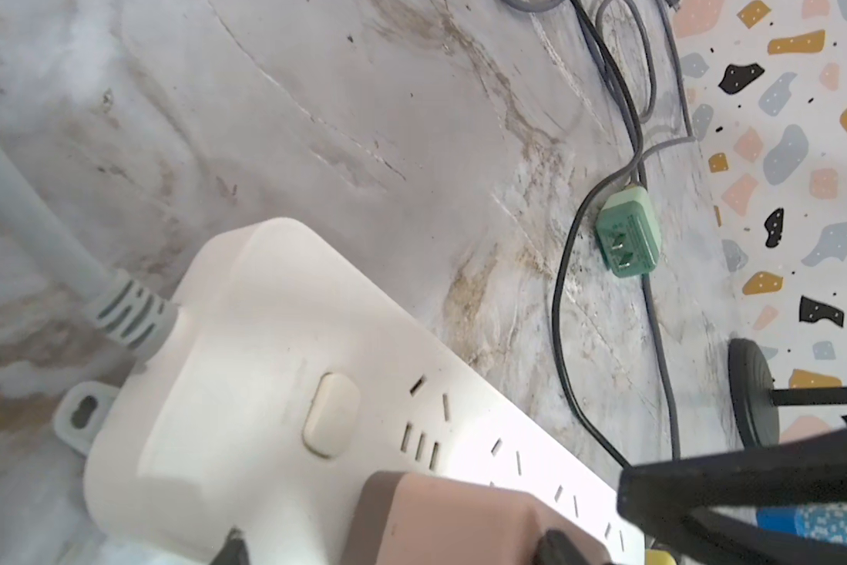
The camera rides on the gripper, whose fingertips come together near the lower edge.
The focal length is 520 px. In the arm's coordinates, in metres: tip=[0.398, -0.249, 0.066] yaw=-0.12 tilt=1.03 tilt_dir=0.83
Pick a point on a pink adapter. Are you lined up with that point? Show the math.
Pink adapter: pixel (452, 558)
Where the gripper would land, going straight down: (305, 544)
Offset right in the picture ≈ 0.012 m
Offset up in the picture ≈ -0.001 m
Picture right, in the arm's axes = (cos(yaw), sin(yaw)) = (cos(-0.12), sin(-0.12)) = (0.993, -0.120)
Picture up, in the arm's axes = (-sin(yaw), cos(yaw)) = (0.120, 0.993)
Move = offset right × picture right + offset up × picture up = 0.012 × (0.993, -0.120) + (-0.001) × (0.120, 0.993) = (0.012, -0.002) m
Target = tip + move = (0.398, -0.249) + (0.012, -0.002) = (0.410, -0.251) m
Length of the move = √(0.012² + (-0.002)²) = 0.012 m
Lined up (within 0.02 m)? 0.012 < 0.02, so yes
